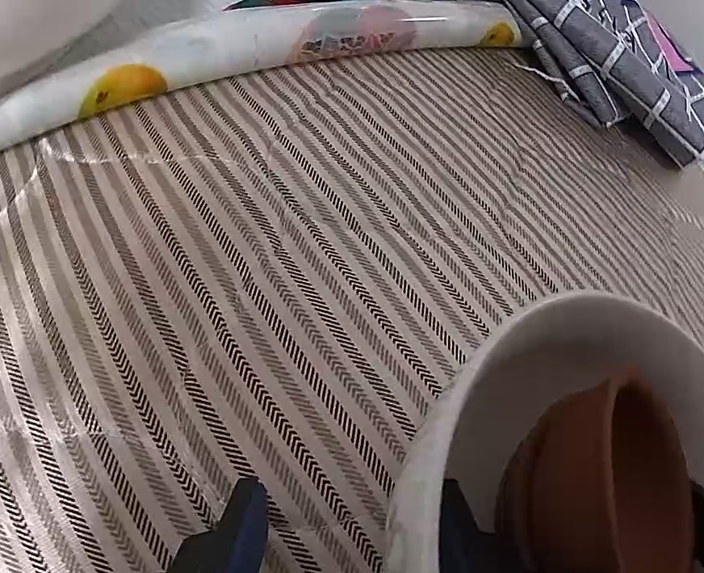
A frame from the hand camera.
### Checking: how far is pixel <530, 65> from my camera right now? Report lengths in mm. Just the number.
327

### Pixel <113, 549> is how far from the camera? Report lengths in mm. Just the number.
102

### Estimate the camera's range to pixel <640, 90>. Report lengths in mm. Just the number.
271

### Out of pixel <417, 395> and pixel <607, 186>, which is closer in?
pixel <417, 395>

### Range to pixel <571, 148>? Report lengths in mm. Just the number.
273

